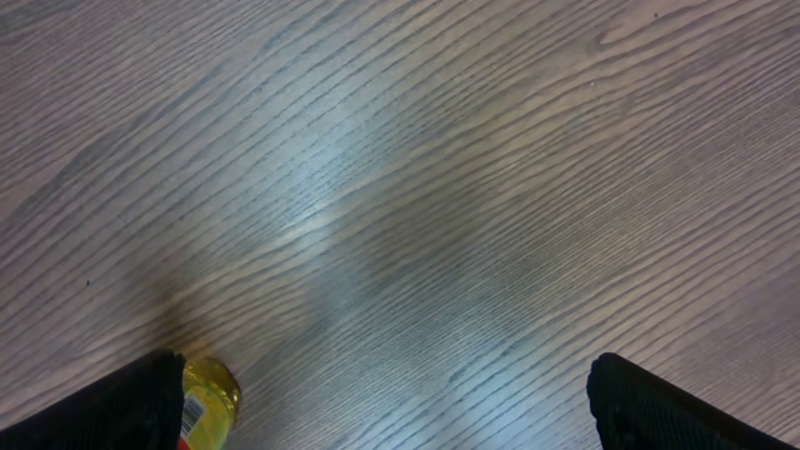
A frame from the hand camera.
Prompt: Does moving the gripper forward 0.049 m result in the fingertips passing the barcode label at <193, 406>?
Response: No.

Prompt: the move from the barcode label at <193, 406> to the bottle at <213, 393> in camera left/right, up/down, forward/back? Give it in m. No need to be exact.
Response: Right: 0.00 m, up: 0.00 m, forward: 0.02 m.

